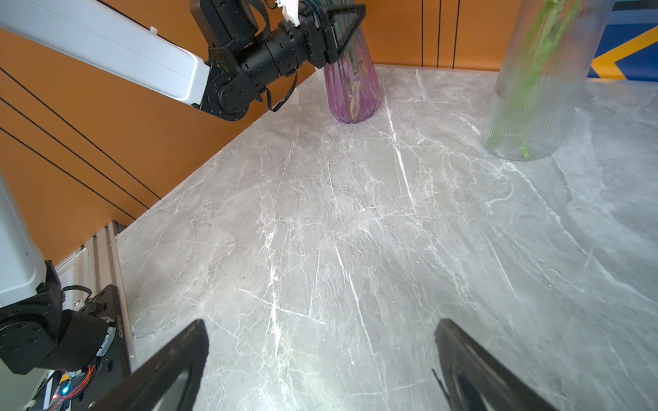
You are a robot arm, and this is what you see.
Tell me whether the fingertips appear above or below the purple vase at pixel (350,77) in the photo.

Below

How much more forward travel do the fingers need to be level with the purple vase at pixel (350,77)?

394 mm

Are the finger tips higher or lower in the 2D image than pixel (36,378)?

Higher

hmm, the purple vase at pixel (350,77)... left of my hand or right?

Right

